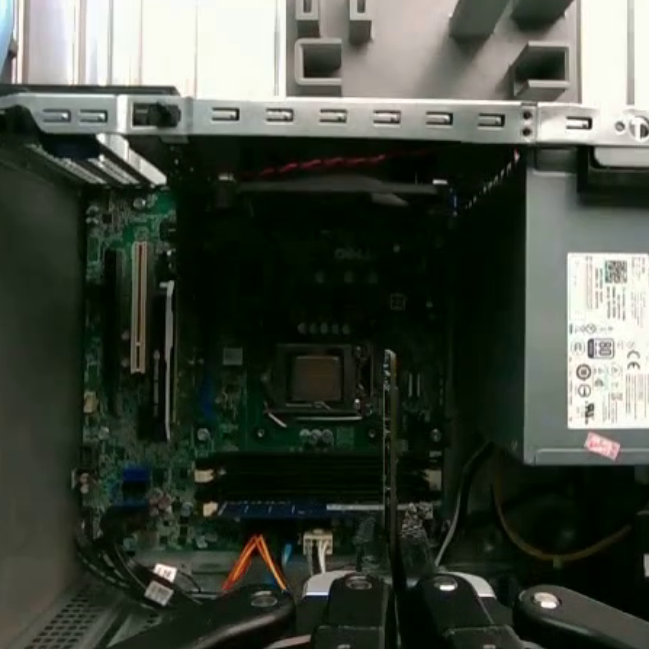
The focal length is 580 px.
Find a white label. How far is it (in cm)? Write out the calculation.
Pixel: (614, 314)
Opposite edges: (614, 254), (614, 427)
Size in pixels = 427 − 254 = 173 px
True size ≈ 7.6 cm
Distance from the camera = focal length × true size ÷ size in pixels = 580 × 7.6 ÷ 173 = 25.5 cm
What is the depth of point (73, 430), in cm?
37.3
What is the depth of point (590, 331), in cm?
25.3
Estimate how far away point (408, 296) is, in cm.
39.3
